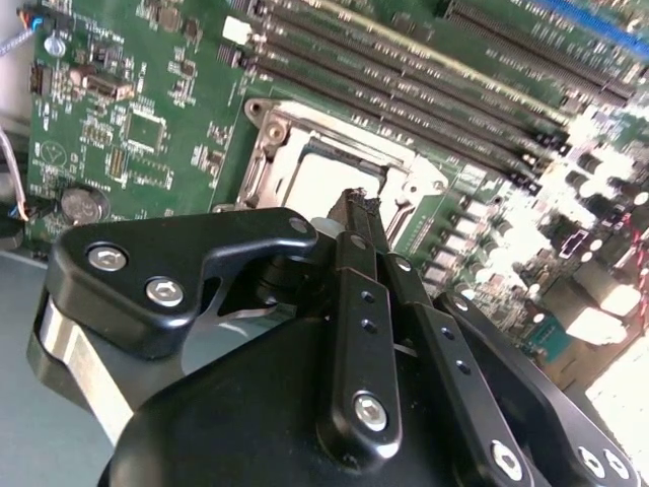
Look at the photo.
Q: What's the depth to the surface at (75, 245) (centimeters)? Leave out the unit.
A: 7.1
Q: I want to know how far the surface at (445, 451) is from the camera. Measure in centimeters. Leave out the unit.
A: 7.1
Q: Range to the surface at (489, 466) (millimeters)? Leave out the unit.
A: 63
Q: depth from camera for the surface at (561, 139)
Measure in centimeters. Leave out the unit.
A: 17.6
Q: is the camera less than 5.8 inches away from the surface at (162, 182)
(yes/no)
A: No.
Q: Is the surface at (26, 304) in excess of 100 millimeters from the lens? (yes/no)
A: Yes.
